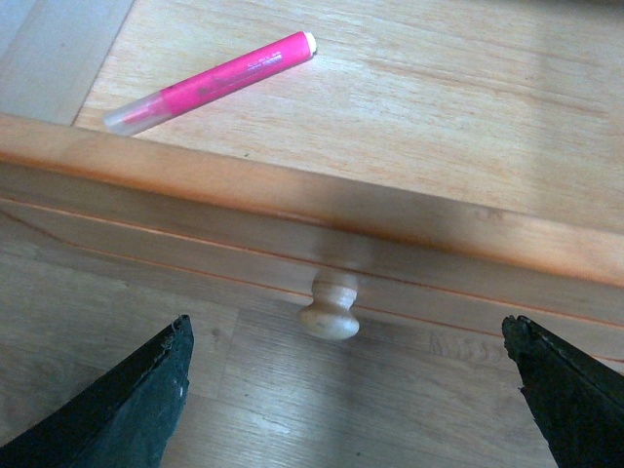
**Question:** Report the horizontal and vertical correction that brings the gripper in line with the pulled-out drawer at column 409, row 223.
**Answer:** 1.4 cm right, then 2.9 cm up

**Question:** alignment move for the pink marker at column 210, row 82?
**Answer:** 6.7 cm left, then 3.7 cm up

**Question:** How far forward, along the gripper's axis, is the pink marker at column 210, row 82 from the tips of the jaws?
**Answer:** About 15.9 cm

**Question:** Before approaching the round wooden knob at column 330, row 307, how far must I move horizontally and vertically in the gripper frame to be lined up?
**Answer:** 0.2 cm left, then 2.6 cm down

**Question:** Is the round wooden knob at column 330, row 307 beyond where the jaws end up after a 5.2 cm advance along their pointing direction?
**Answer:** No

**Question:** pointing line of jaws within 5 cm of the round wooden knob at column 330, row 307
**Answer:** Yes

